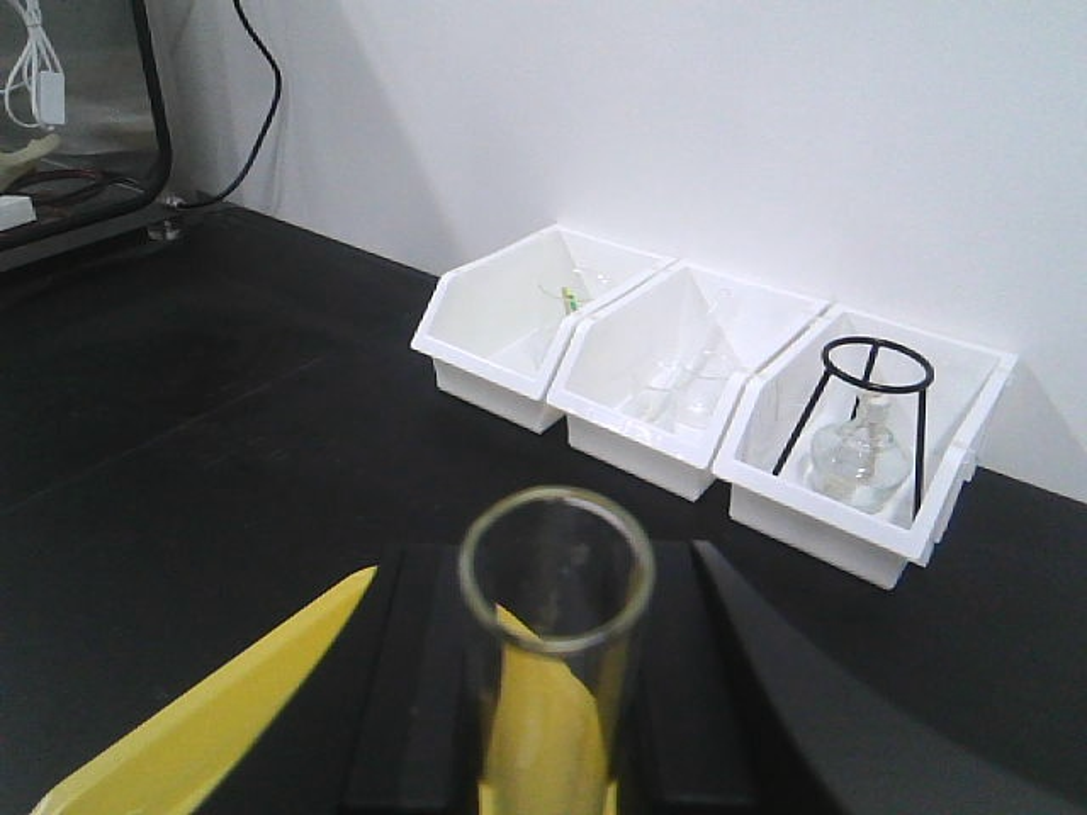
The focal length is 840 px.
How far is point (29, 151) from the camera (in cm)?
100.0
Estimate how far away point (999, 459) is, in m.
0.76
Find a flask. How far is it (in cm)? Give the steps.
Pixel: (858, 459)
Opposite edges: (832, 425), (895, 488)
Span in pixels = √((895 − 832)² + (488 − 425)²) = 89 px
True span ≈ 7.0 cm
Depth = focal length × true span ÷ span in pixels = 840 × 7.0 ÷ 89 = 66.1 cm
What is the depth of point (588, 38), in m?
0.83
